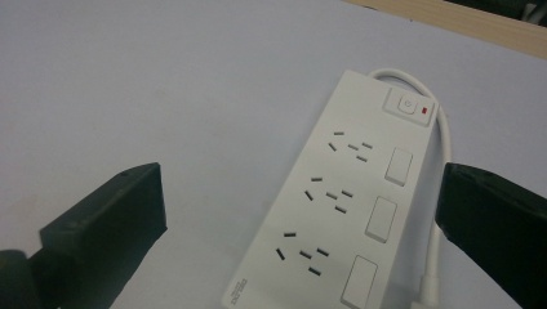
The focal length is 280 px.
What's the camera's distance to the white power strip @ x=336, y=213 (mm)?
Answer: roughly 190 millimetres
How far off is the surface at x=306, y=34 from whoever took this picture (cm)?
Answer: roughly 31.5 centimetres
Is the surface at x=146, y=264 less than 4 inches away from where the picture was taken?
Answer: no
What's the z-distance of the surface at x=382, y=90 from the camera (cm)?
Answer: roughly 24.1 centimetres
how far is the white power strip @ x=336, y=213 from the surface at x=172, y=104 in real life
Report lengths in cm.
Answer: roughly 18.2 centimetres
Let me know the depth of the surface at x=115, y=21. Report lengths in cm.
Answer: roughly 33.0 centimetres
